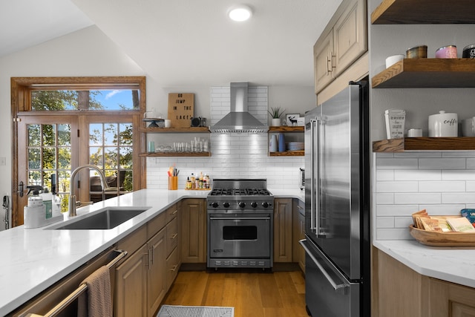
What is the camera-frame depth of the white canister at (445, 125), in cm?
143.7
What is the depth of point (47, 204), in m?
1.789
